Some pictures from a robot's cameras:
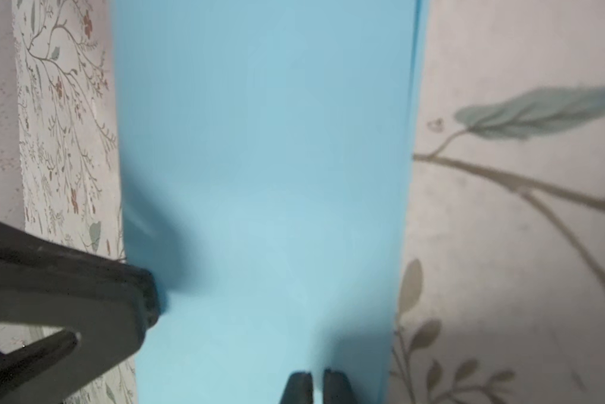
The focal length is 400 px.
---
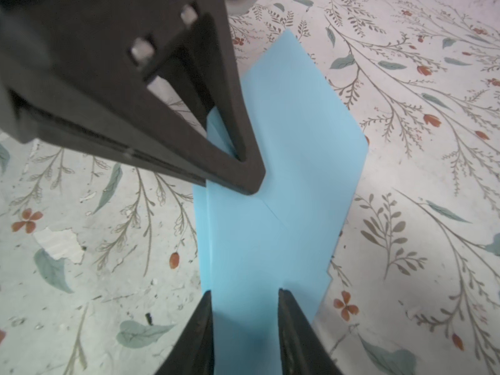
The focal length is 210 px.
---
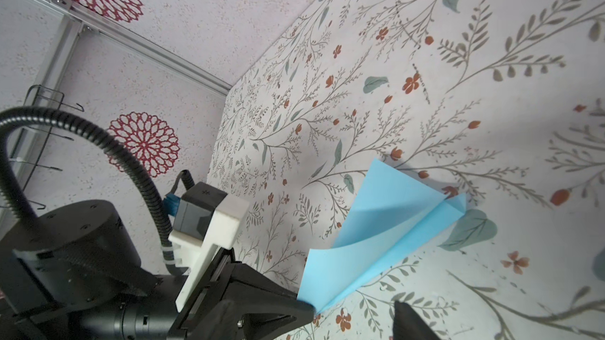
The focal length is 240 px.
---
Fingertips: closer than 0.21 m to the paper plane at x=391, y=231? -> Yes.
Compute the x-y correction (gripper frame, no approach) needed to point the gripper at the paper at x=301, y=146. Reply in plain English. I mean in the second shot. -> The move is 0.037 m right and 0.044 m up.
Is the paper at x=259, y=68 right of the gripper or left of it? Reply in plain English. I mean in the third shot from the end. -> Going by the photo, left.
